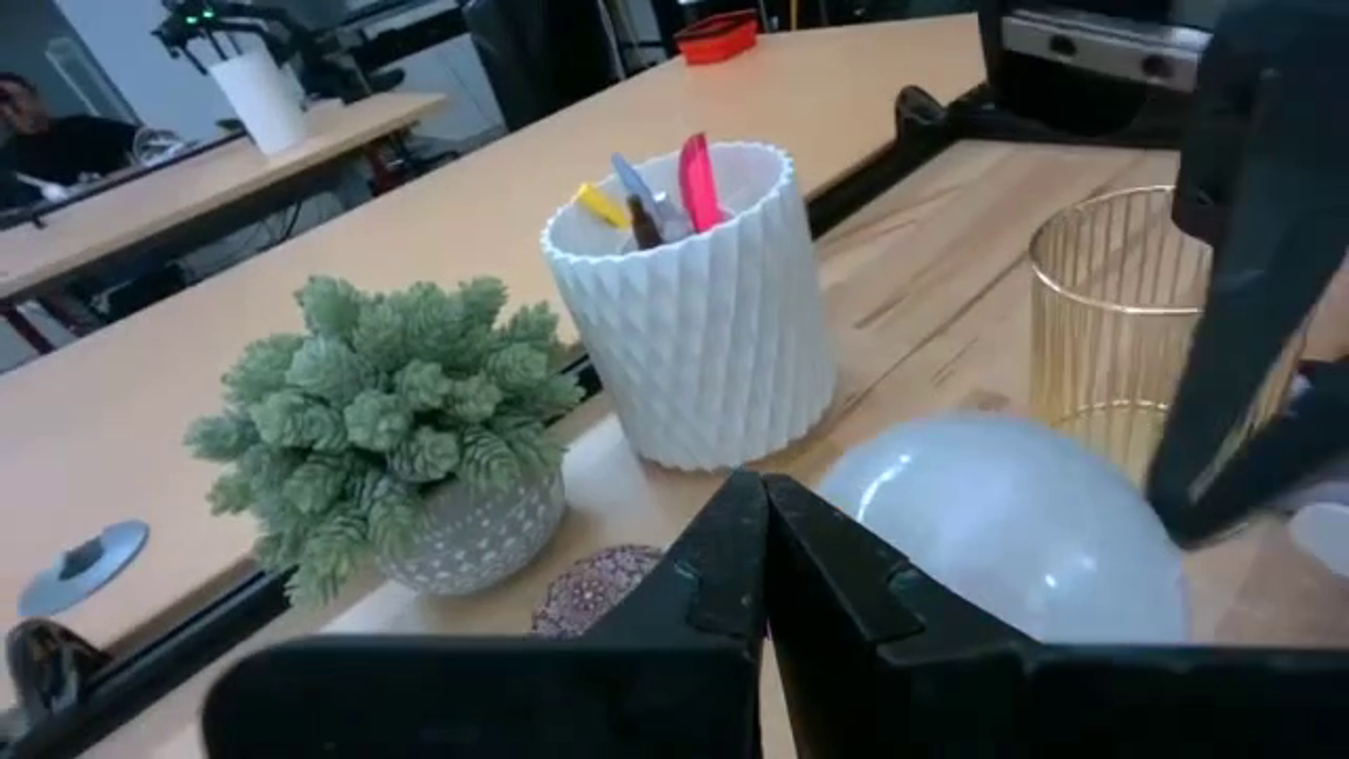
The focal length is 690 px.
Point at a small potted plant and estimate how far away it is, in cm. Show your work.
Position in the image: (382, 439)
Opposite edges: (186, 441), (553, 441)
Size in pixels = 553 − 186 = 367 px
Real size ≈ 13.3 cm
Depth = focal length × real size ÷ size in pixels = 690 × 13.3 ÷ 367 = 25.0 cm
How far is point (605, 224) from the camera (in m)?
0.344
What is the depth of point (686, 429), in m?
0.318
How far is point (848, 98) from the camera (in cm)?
78.7
